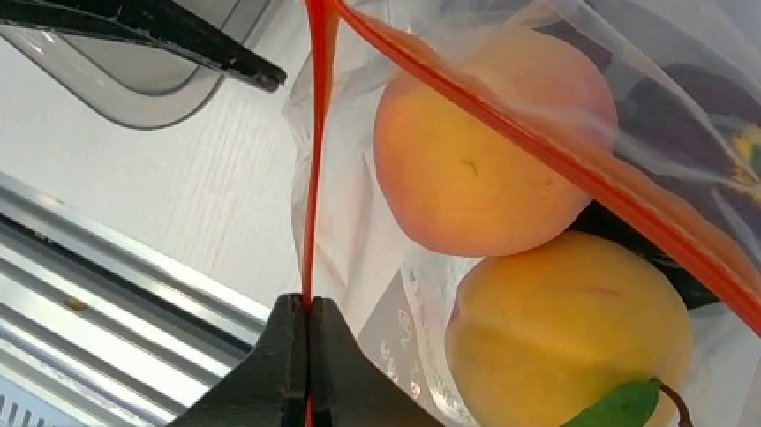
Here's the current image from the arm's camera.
> Jaw opening for the yellow fruit @ (562, 322)? [metres] No need to be exact. Leave out the unit.
0.05
> Depth of the yellow fruit @ (562, 322) from the viewer? [metres] No need to be exact. Leave out the unit.
0.21
> From the image, estimate how long the yellow fruit @ (562, 322) really is. [metres] No need to be exact. Leave out the unit.
0.08
